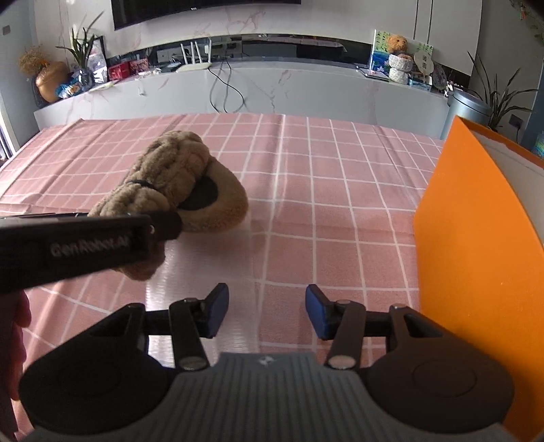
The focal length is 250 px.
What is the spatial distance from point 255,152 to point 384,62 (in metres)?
1.417

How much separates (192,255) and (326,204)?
131 millimetres

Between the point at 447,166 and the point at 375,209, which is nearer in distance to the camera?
the point at 447,166

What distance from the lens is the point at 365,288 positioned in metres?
0.176

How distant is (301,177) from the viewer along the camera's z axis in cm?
26.7

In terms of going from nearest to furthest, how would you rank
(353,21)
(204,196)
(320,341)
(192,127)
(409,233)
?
(320,341) < (204,196) < (409,233) < (192,127) < (353,21)

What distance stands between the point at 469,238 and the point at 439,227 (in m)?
0.047

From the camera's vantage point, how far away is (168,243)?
20.6 centimetres

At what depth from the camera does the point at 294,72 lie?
1131 mm

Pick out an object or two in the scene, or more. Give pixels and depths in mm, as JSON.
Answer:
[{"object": "tall orange box", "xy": [476, 255], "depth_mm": 104}]

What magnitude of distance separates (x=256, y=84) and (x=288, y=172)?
1.170 meters

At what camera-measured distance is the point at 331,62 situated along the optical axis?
4.148 feet

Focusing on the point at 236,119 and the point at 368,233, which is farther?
the point at 236,119

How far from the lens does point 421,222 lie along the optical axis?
19.7 cm

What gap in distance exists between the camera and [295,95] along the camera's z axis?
4.008 feet

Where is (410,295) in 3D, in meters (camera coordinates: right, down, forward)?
(0.109, 0.052, 0.169)

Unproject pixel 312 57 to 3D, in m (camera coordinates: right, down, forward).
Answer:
(0.265, -1.032, 1.264)

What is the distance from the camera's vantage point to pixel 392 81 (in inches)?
44.29
